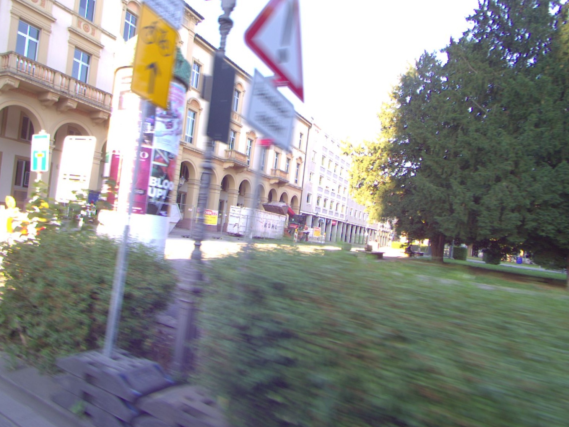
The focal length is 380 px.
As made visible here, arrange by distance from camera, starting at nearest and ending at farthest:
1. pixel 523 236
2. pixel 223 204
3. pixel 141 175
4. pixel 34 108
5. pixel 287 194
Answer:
pixel 141 175
pixel 523 236
pixel 34 108
pixel 223 204
pixel 287 194

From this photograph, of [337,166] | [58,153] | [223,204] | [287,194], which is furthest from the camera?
[337,166]

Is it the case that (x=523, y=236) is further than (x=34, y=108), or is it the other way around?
(x=34, y=108)

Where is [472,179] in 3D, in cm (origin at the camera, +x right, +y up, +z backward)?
(788, 136, -1646)

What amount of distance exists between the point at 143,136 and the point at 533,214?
1447 cm

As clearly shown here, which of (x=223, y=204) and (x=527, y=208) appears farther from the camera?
(x=223, y=204)

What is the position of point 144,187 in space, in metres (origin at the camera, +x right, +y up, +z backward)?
(-2.63, 0.47, -6.95)

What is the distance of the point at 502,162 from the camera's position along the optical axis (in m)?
15.3

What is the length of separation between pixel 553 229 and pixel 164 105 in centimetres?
1574

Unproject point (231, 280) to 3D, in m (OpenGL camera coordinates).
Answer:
(-1.17, -1.43, -8.21)

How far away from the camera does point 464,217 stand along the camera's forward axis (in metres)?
14.7

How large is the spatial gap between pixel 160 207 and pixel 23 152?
2246cm

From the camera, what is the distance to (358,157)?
31.3m

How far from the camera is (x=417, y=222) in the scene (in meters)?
25.3

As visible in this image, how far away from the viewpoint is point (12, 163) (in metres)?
23.2

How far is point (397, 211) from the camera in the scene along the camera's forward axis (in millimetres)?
26778

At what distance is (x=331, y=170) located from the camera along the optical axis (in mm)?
62661

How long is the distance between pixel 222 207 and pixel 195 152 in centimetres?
1131

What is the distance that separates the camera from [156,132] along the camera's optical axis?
273 inches

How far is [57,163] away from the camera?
2574 cm

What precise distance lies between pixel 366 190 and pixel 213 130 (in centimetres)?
2821

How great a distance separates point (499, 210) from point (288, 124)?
47.6 ft

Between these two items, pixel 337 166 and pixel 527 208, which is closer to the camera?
pixel 527 208
